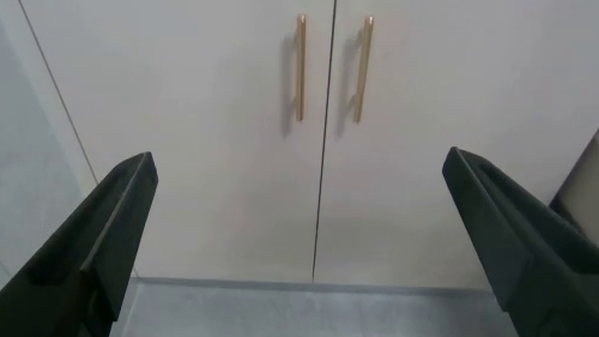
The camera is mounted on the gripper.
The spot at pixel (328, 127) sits 59 cm from the camera.
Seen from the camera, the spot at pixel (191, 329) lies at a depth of 87 cm.
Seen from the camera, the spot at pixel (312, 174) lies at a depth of 65 cm.
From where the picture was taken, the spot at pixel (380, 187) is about 67 cm away.
